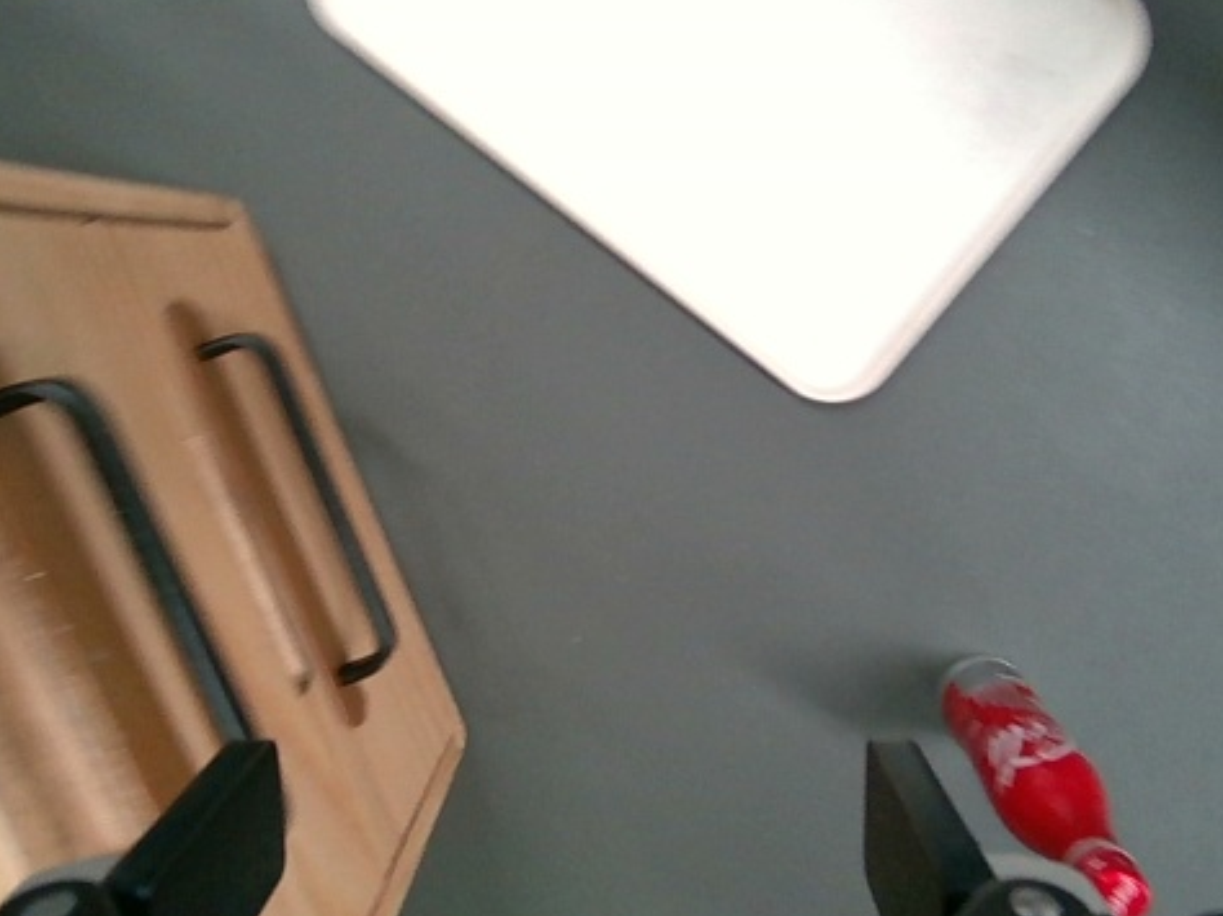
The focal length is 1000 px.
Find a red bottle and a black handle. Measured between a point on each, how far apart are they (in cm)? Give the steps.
Red bottle: pixel (1043, 785), depth ≈ 46.9 cm
Black handle: pixel (254, 341), depth ≈ 45.5 cm
Offset in the image plane ≈ 42.4 cm
Depth offset = 46.9 - 45.5 = 1.4 cm
Total distance = sqrt(offset in the image plane^2 + depth offset^2) = sqrt(42.4^2 + 1.4^2) = 42.4 cm
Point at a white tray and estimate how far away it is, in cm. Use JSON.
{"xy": [770, 37], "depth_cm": 53.3}
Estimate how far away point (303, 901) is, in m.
0.364
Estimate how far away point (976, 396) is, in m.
0.564
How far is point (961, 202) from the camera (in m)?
0.545
